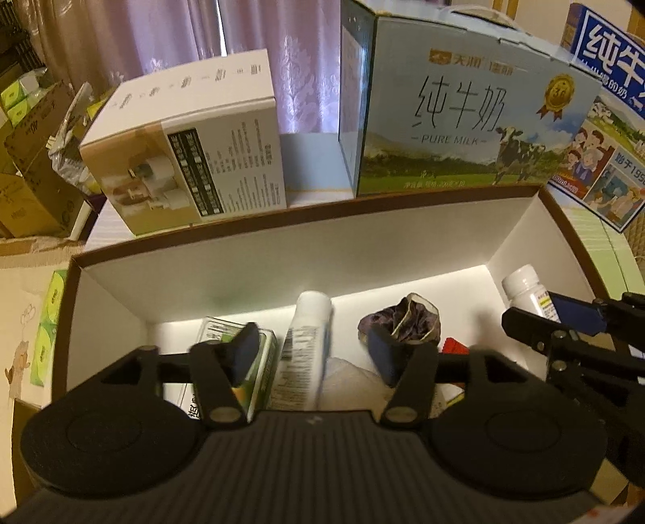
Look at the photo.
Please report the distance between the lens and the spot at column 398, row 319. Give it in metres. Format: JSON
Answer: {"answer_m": 0.203}
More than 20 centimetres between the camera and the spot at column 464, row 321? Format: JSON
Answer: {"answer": true}
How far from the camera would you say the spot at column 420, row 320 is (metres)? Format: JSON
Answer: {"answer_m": 0.201}
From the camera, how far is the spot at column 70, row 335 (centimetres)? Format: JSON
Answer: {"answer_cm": 13.1}
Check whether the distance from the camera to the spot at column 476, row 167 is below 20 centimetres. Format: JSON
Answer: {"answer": false}
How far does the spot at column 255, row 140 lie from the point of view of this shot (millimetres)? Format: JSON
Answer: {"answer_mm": 234}
